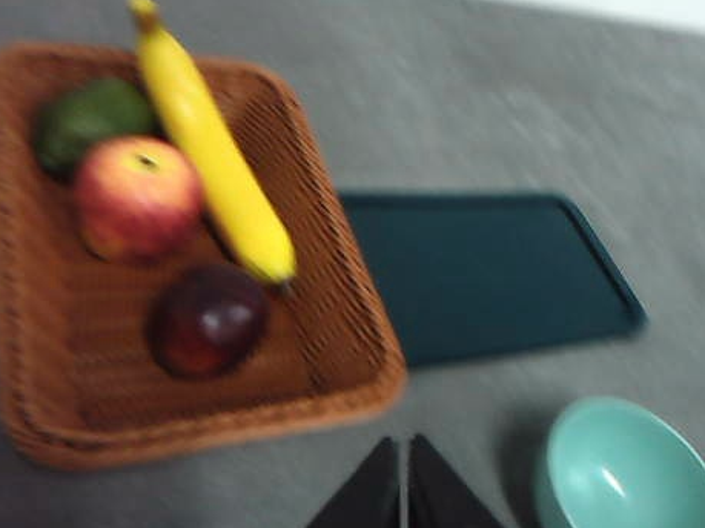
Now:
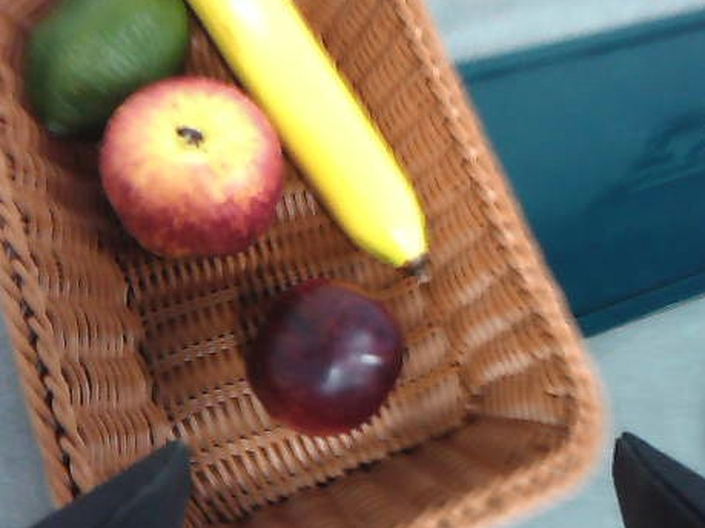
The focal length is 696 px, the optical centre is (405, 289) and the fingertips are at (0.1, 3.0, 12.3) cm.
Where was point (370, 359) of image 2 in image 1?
[238, 311]
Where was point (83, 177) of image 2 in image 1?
[55, 203]
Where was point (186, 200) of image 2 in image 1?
[132, 198]
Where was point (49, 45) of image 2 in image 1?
[56, 112]
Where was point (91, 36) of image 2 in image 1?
[87, 109]
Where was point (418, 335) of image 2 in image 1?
[282, 343]
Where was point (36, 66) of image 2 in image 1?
[43, 124]
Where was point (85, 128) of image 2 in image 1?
[66, 166]
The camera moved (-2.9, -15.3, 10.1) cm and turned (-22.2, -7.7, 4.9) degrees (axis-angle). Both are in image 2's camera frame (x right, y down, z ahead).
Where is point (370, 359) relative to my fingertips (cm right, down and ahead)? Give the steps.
Match in image 1: (238, 311)
Lens distortion: small
Corrected for the turn = (238, 311) rotated by (22.2, 7.7, -4.9) degrees = (319, 44)
Disparity in y = 44 - 359 = -315 px
Pixels from centre = 44 - 289 = -245 px
Depth = (focal length * move down - pixels from centre * move ahead) / disparity = (696 * (-15.3) - (-245) * 10.1) / (-315) = (-10648.8 - (-2474.5)) / (-315) = -8174.3 / (-315) = 26.0 cm
Right of the camera = (x - centre x) * depth / focal length = (370 - 405) * 26.0 / 696 = -1.3 cm
Down from the camera = (y - centre y) * depth / focal length = (359 - 289) * 26.0 / 696 = 2.6 cm
From the fingertips = (right, down, depth) - fingertips = (-1.3, 2.6, 26.0) - (0.1, 3.0, 12.3) = (-1.4, -0.4, 13.7) cm
Would the fingertips close on that exact spot? no
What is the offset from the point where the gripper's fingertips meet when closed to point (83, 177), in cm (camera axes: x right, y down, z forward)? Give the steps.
Match in image 1: (55, 203)
Lens distortion: small
Corrected for the turn = (55, 203) rotated by (22.2, 7.7, -4.9) degrees = (114, -55)
Disparity in y = -55 - 177 = -232 px
Pixels from centre = -55 - 289 = -344 px
Depth = (focal length * move down - pixels from centre * move ahead) / disparity = (696 * (-15.3) - (-344) * 10.1) / (-232) = (-10648.8 - (-3474.4)) / (-232) = -7174.4 / (-232) = 30.9 cm
Right of the camera = (x - centre x) * depth / focal length = (83 - 405) * 30.9 / 696 = -14.3 cm
Down from the camera = (y - centre y) * depth / focal length = (177 - 289) * 30.9 / 696 = -5.0 cm
From the fingertips = (right, down, depth) - fingertips = (-14.3, -5.0, 30.9) - (0.1, 3.0, 12.3) = (-14.4, -8.0, 18.6) cm
Would the fingertips close on that exact spot? no
